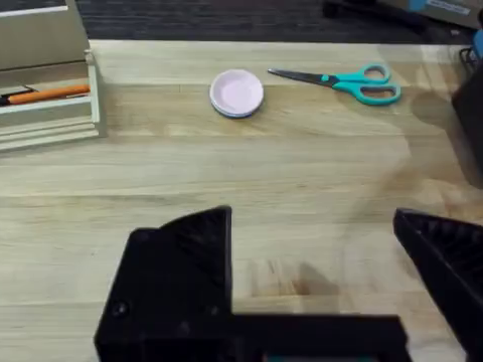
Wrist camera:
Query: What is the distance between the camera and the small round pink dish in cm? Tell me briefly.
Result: Maybe 56.6 centimetres.
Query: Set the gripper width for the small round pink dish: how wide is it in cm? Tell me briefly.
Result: Somewhere near 8.3 centimetres.
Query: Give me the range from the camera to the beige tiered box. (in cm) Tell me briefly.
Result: Roughly 54.3 centimetres from the viewpoint.
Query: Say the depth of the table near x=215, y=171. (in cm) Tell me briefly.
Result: About 52.0 centimetres.
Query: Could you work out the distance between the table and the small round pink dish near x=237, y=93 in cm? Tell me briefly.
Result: ~13.5 centimetres
